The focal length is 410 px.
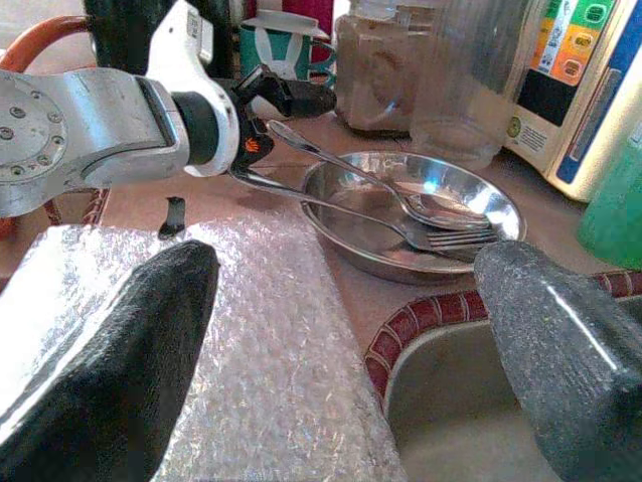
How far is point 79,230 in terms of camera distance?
260mm

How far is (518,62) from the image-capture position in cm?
35.5

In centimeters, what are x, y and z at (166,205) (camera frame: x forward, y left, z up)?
(31.6, 12.2, 2.8)

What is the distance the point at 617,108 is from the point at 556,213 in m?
0.093

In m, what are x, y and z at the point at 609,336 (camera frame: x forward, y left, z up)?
(0.061, -0.044, -0.015)

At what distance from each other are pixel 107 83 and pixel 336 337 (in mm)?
173

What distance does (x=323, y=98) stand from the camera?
32.1 cm

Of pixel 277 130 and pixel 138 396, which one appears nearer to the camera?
pixel 138 396

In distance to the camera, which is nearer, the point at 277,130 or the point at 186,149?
the point at 186,149

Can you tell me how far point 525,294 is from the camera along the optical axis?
79 mm

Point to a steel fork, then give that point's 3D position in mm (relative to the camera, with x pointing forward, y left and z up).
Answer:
(400, 230), at (299, -59, 8)

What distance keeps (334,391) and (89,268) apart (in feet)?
0.525

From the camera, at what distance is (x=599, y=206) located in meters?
0.300

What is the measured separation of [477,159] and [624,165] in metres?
0.132

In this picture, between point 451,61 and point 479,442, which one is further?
point 451,61

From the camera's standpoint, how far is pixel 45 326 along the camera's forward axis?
0.198 metres

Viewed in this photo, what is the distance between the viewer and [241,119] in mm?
264

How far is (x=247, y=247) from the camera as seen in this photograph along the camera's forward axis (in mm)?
256

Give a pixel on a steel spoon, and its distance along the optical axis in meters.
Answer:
(400,196), 0.325 meters
